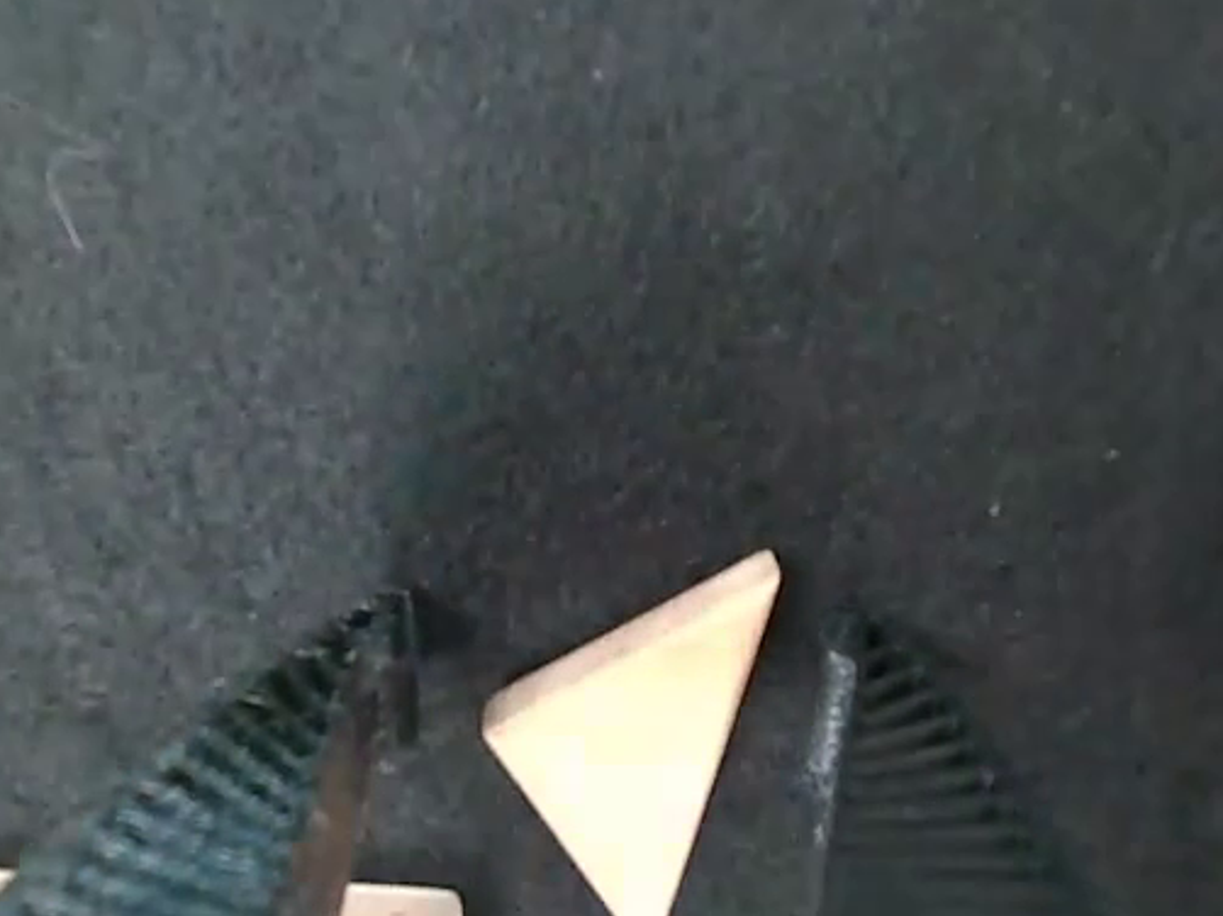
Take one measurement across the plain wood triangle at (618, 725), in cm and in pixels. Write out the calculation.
Real size ≈ 2.5 cm
Opposite edges: (505, 687), (719, 760)
Size in the image = √((719 − 505)² + (760 − 687)²) = 226 px
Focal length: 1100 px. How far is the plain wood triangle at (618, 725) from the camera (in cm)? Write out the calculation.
Depth = focal length × real size / size in the image = 1100 × 2.5 / 226 = 12.2 cm
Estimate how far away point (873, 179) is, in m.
0.102
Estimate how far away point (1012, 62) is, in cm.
9.8
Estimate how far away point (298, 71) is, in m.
0.104
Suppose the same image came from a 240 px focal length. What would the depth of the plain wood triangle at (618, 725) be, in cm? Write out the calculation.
Depth = focal length × real size / size in the image = 240 × 2.5 / 226 = 2.7 cm
